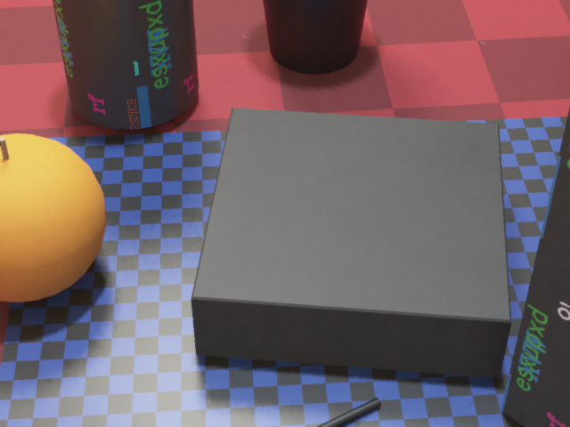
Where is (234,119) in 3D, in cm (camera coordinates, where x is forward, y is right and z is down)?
(51.2, -2.3, -4.3)

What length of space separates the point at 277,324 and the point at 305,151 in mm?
92

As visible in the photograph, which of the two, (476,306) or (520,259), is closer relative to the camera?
(476,306)

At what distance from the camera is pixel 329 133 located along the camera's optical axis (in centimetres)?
50.5

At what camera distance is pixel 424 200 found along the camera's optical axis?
47.2 cm

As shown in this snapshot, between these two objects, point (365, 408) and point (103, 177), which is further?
point (103, 177)

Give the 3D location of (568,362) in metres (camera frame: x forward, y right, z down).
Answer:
(0.392, 0.101, 0.053)

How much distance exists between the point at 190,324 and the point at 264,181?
70 mm

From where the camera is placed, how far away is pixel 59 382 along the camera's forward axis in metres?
0.448

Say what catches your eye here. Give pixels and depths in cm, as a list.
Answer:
- box [356,245]: 45.3 cm

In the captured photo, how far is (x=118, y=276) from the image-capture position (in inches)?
19.30

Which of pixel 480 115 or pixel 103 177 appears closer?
pixel 103 177

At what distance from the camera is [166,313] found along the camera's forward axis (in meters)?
0.474

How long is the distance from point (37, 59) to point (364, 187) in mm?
227

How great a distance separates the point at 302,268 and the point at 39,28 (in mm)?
269

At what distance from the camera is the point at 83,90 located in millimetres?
546

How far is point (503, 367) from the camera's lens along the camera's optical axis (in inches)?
17.84

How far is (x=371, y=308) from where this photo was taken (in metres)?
0.429
